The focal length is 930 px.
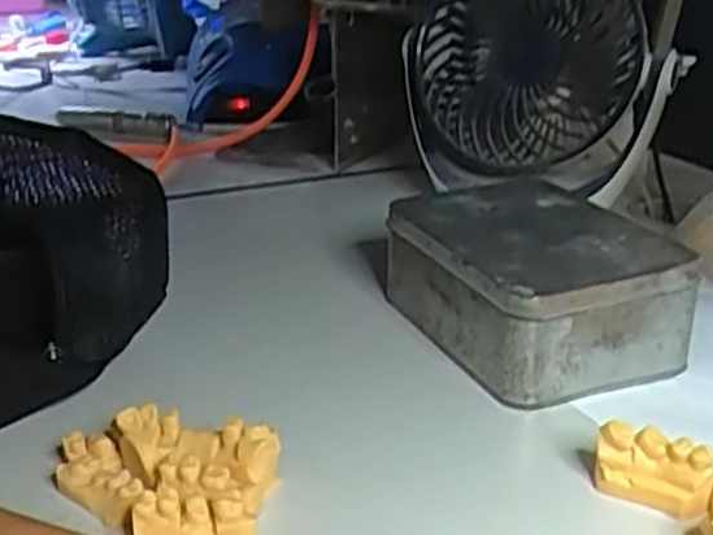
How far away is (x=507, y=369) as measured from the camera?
37.8 centimetres

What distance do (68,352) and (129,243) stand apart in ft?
0.185

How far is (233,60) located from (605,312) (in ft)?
1.585

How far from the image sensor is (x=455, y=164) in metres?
0.587

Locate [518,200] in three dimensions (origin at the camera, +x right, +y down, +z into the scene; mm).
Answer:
(79, -33, 459)

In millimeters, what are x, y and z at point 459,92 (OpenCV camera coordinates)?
(61, -105, 561)

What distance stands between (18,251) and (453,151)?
0.279m

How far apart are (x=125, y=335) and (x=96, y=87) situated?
1.825ft

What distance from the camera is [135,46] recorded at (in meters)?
1.036

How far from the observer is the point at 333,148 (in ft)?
2.143

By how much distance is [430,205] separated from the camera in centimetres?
45.0

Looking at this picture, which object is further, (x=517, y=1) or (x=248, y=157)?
(x=248, y=157)

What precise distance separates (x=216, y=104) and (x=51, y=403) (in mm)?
447

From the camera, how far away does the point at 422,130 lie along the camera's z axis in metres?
0.570

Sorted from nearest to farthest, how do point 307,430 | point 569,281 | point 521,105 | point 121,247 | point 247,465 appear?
point 247,465 < point 569,281 < point 121,247 < point 521,105 < point 307,430

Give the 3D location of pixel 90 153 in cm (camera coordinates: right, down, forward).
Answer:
(-13.5, -5.8, 46.5)

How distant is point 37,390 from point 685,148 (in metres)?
0.461

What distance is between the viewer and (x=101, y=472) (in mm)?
322

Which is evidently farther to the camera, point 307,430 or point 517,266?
point 307,430

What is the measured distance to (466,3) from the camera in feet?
1.885

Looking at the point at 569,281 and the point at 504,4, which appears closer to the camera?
the point at 569,281

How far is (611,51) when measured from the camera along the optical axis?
21.24 inches

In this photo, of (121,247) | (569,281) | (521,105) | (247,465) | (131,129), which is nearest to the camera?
(247,465)
